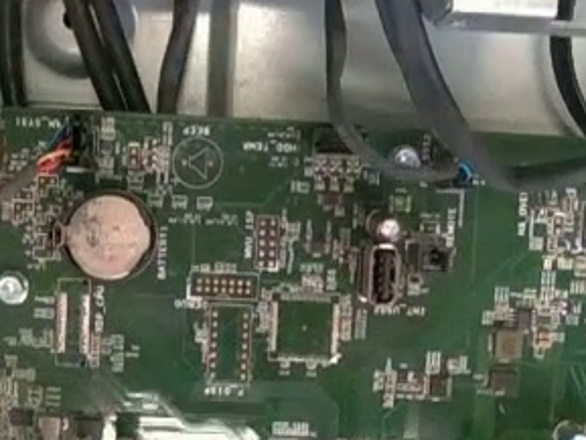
For the log: distance between point (357, 303) and point (556, 323)?
(A) 52 mm (B) 82 mm (C) 20 mm (D) 32 mm
=> A
Along the viewing direction, how far away is point (114, 193)?
(A) 193 mm (B) 89 mm
=> A
Is point (509, 185) nearer than 79 mm to the camera or not?
(A) No (B) Yes
=> A
Say the depth of point (1, 370).
(A) 350 mm (B) 1104 mm (C) 197 mm (D) 622 mm
=> C
Estimate the true distance between point (1, 370) and point (434, 420).
(A) 183 mm (B) 41 mm (C) 67 mm (D) 111 mm
=> D
Give me the depth of point (434, 420).
(A) 205 mm (B) 438 mm
=> A
Estimate the camera's range to point (556, 323).
(A) 103 mm (B) 207 mm
=> B
For the log: distance between point (242, 19) and point (509, 185)?
(A) 51 mm (B) 83 mm
=> B
